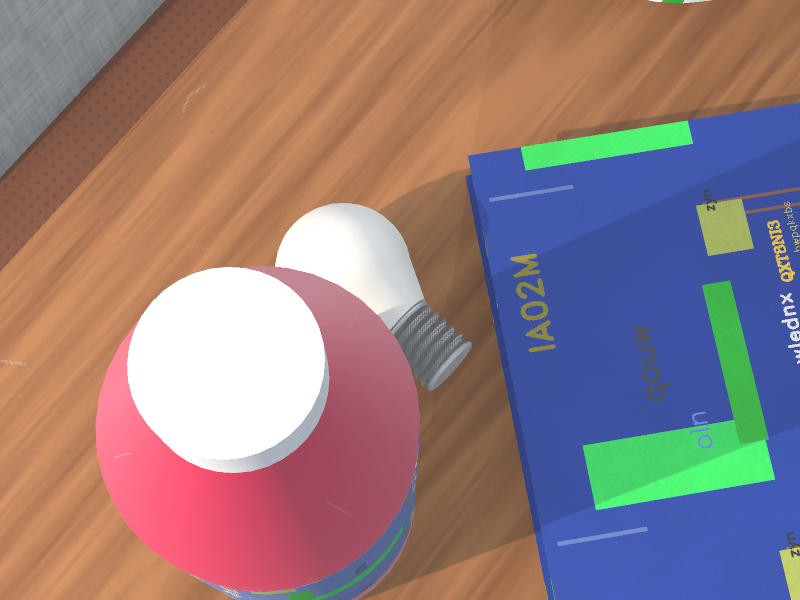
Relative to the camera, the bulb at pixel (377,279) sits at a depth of 34 centimetres.
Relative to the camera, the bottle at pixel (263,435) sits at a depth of 21 centimetres.
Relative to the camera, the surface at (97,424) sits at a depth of 25 centimetres.
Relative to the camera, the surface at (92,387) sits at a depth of 37 centimetres.
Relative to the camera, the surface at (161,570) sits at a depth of 35 centimetres.
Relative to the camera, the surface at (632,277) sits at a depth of 36 centimetres.
